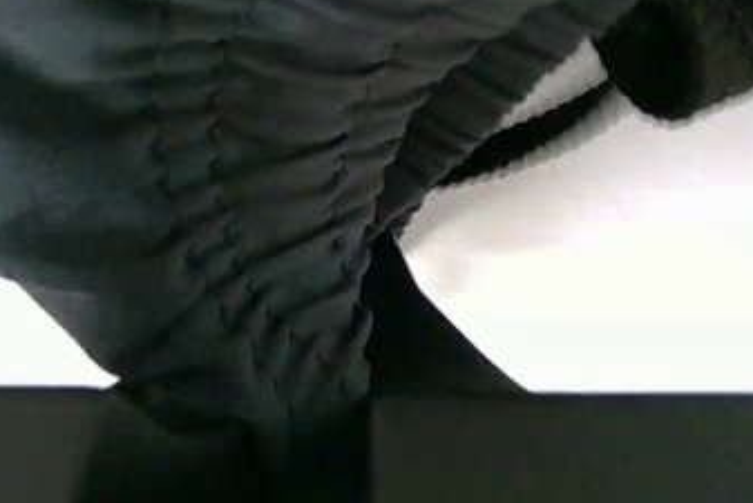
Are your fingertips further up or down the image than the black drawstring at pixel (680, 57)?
Down
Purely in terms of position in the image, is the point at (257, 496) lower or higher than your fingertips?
Lower
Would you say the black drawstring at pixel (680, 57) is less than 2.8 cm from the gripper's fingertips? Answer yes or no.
No
